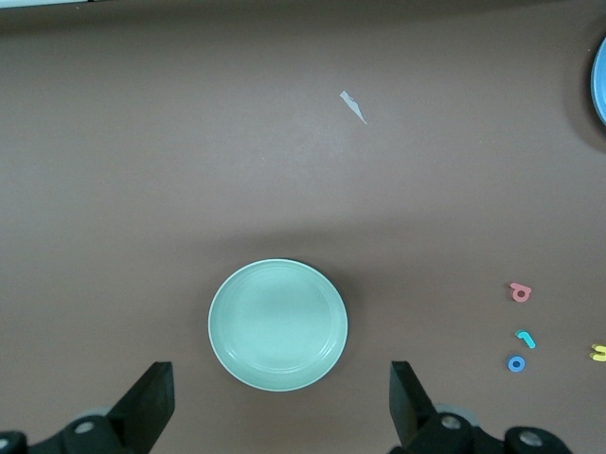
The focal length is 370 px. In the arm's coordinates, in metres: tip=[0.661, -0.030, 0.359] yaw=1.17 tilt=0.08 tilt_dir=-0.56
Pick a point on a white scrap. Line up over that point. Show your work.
White scrap: at (344, 95)
Spot straight below the gripper: (301, 232)
Gap right in the image ≈ 0.062 m
Gap up in the image ≈ 0.190 m
Image right, in the arm's axes = (cos(yaw), sin(yaw)) = (cos(1.17), sin(1.17)) = (0.390, 0.921)
Image up, in the arm's axes = (-sin(yaw), cos(yaw)) = (-0.921, 0.390)
Move = gap right * image right + gap up * image up = 0.062 * (0.390, 0.921) + 0.190 * (-0.921, 0.390) = (-0.151, 0.131) m
Target = tip + move = (0.661, -0.030) + (-0.151, 0.131) = (0.510, 0.101) m
Distance to move = sqrt((-0.151)^2 + 0.131^2) = 0.200 m
Lined up before the move (within 0.02 m)? 0.200 >= 0.02, so no
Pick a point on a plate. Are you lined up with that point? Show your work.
Plate: at (276, 316)
Spot straight below the gripper: (301, 232)
Gap right in the image ≈ -0.039 m
Gap up in the image ≈ -0.123 m
Image right, in the arm's axes = (cos(yaw), sin(yaw)) = (cos(1.17), sin(1.17)) = (0.390, 0.921)
Image up, in the arm's axes = (-sin(yaw), cos(yaw)) = (-0.921, 0.390)
Move = gap right * image right + gap up * image up = -0.039 * (0.390, 0.921) + (-0.123) * (-0.921, 0.390) = (0.098, -0.084) m
Target = tip + move = (0.661, -0.030) + (0.098, -0.084) = (0.759, -0.114) m
Distance to move = sqrt(0.098^2 + (-0.084)^2) = 0.129 m
Lined up (within 0.02 m)? 0.129 >= 0.02, so no
